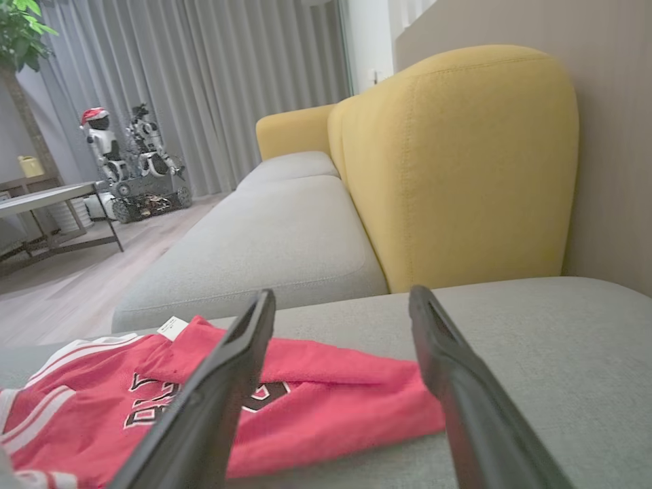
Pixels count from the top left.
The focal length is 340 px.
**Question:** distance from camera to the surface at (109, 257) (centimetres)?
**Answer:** Close to 220cm.

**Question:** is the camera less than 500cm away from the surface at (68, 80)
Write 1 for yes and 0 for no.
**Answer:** 1

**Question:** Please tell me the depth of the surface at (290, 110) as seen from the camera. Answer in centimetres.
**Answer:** 360cm.

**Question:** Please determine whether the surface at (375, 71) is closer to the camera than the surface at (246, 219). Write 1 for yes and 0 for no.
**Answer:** 0

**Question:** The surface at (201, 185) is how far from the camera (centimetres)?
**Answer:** I'd estimate 381cm.

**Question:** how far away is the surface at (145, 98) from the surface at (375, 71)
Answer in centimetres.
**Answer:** I'd say 256cm.

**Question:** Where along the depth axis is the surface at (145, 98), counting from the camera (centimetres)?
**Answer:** 351cm, roughly.

